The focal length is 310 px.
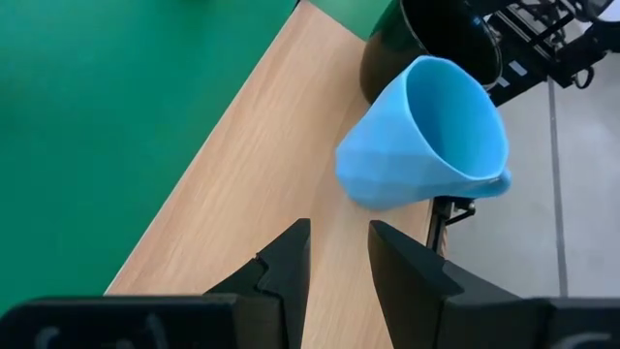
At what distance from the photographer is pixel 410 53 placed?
0.24 m

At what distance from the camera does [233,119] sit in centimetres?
23.4

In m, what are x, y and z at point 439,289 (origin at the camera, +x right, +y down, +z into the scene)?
(0.025, 0.022, 0.061)

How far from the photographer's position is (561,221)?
5.563ft

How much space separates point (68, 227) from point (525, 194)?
1934 millimetres

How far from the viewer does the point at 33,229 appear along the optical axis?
196mm

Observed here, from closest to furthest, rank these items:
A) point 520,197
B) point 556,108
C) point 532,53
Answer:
point 532,53 < point 520,197 < point 556,108

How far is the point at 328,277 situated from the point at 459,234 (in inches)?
51.21

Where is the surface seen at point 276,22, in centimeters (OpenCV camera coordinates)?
(-4.1, -17.5, 35.3)

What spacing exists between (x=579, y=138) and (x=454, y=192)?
2.62 metres

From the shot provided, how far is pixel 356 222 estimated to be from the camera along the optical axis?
249mm

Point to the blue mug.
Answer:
(425,136)

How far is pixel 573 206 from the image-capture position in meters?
1.79

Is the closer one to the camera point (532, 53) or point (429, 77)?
point (429, 77)

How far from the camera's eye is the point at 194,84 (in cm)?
28.2

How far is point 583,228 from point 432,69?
2150mm

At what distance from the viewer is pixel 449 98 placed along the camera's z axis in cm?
22.5

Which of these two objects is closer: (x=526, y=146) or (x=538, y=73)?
(x=538, y=73)
